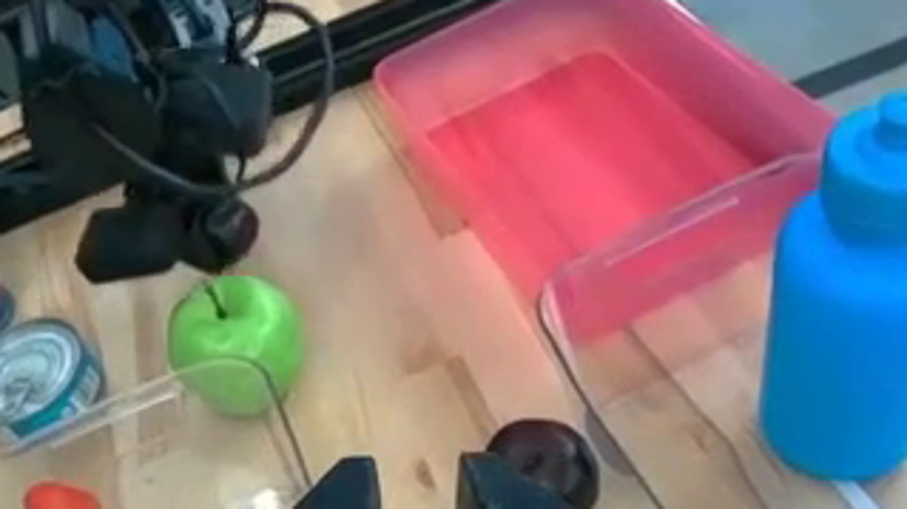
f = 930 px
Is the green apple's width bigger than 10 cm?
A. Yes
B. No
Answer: B
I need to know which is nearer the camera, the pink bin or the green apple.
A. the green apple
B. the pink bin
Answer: A
